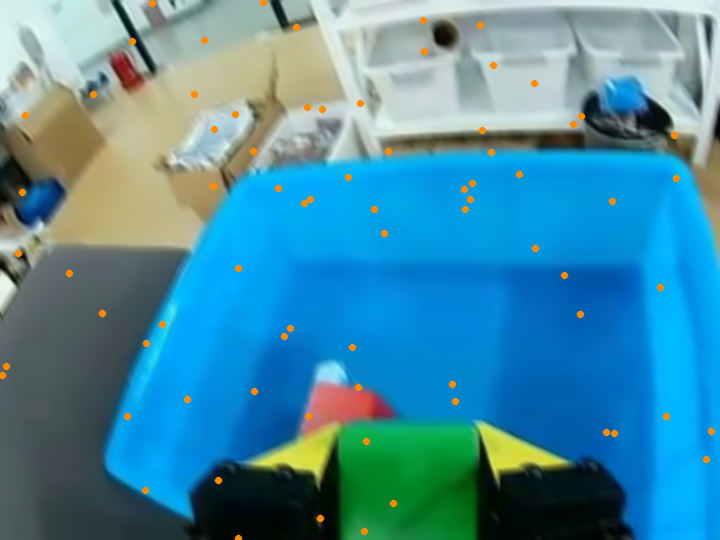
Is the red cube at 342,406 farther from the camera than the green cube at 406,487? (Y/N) Y
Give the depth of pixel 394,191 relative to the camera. It's 20.6 cm away.
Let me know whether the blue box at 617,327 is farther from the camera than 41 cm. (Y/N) N
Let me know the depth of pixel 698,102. Roughly 96.2 cm from the viewpoint.
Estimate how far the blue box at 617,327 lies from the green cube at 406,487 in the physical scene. Roughly 14.0 cm in a straight line.
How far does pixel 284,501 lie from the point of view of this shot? Close to 7.3 cm.
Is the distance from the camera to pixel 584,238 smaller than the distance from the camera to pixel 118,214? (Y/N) Y
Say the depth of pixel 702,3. That's 68.0 cm.
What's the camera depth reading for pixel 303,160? 142.4 cm.
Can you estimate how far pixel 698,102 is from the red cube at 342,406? The distance is about 140.7 cm.
